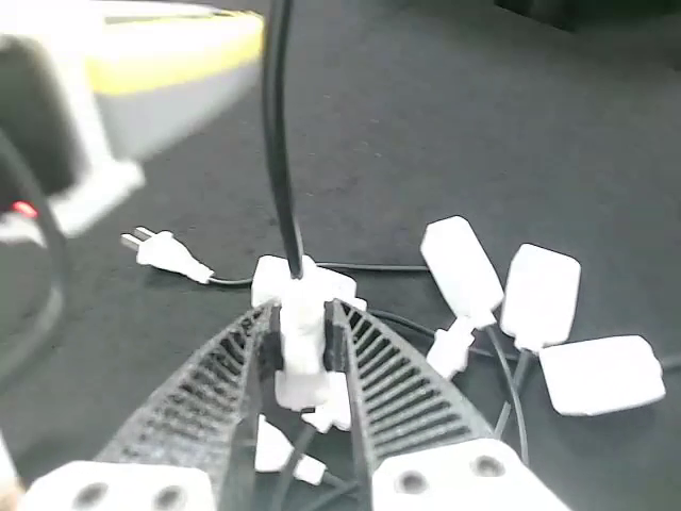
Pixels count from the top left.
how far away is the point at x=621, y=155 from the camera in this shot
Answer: 330 millimeters.
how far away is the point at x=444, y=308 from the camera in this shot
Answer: 264 millimeters.
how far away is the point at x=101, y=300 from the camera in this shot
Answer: 271 millimeters.
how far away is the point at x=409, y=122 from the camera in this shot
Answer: 354 millimeters.
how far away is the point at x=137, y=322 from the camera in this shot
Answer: 263 millimeters.
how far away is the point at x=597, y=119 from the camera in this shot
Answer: 354 millimeters.
